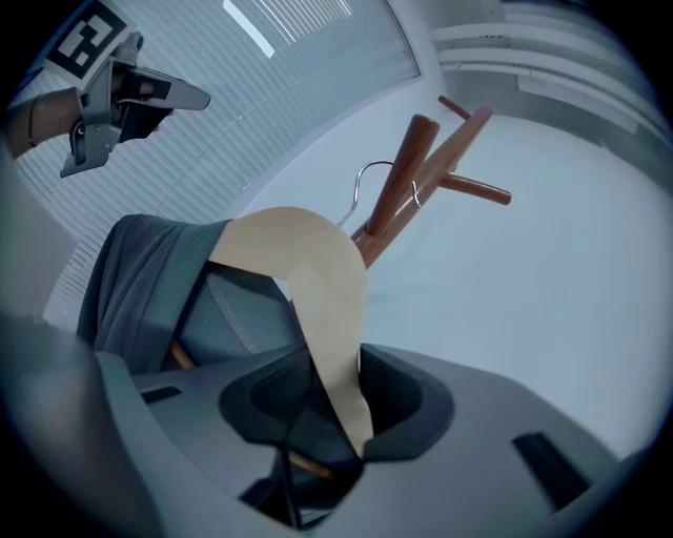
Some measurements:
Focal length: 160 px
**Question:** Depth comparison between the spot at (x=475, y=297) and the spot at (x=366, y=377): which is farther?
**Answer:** the spot at (x=475, y=297)

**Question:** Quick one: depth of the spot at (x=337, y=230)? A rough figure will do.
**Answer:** 11 centimetres

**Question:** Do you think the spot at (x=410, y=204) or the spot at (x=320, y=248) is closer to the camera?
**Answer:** the spot at (x=320, y=248)

